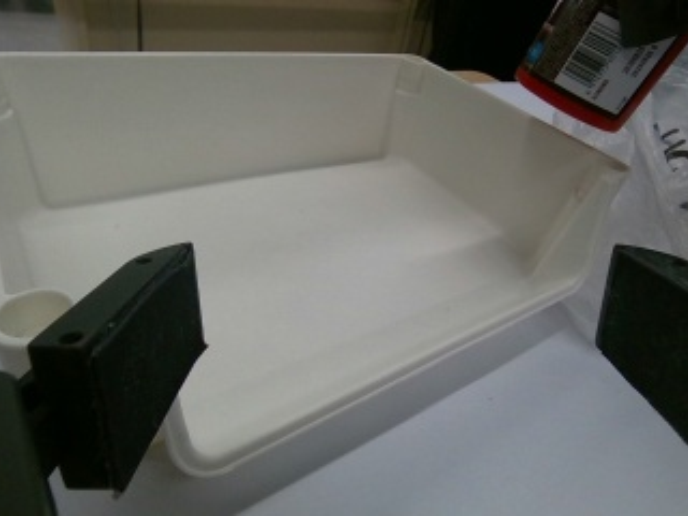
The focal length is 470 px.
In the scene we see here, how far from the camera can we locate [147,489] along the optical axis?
0.167 m

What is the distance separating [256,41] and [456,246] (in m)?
1.560

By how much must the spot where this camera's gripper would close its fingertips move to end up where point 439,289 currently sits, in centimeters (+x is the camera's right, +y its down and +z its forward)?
(4.4, 1.1, 16.0)

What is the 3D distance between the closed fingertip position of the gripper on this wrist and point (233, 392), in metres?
0.113

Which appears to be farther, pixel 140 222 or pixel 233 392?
pixel 140 222

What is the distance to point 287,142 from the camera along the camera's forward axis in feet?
1.099

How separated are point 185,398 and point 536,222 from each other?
237mm

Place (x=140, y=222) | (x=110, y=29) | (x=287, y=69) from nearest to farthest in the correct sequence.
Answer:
(x=140, y=222), (x=287, y=69), (x=110, y=29)

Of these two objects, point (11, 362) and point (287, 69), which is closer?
point (11, 362)

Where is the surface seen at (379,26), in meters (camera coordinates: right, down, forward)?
(0.144, -0.932, 1.873)

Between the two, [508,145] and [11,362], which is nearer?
[11,362]

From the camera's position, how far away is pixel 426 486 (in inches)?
7.21

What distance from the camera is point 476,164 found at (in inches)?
13.17

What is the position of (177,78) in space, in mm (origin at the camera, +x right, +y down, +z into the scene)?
(-97, -105, 273)

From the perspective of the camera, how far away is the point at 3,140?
0.231m

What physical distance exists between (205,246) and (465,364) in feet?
0.509

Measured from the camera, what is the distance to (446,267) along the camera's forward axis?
0.290 meters

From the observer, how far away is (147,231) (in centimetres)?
26.6

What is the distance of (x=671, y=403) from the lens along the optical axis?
0.080 meters

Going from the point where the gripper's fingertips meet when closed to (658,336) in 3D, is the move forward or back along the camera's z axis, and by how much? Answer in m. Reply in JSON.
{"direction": "back", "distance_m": 0.031}

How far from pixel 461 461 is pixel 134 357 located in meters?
0.162

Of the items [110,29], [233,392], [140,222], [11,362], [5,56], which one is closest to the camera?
[11,362]

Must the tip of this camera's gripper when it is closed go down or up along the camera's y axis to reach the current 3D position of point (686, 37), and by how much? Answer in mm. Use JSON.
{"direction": "up", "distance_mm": 108}

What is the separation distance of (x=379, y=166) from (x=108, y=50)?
4.375 feet

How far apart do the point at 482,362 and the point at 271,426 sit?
0.402 ft

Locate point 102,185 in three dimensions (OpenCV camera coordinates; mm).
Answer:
(-142, -42, 277)

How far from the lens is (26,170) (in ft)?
0.816
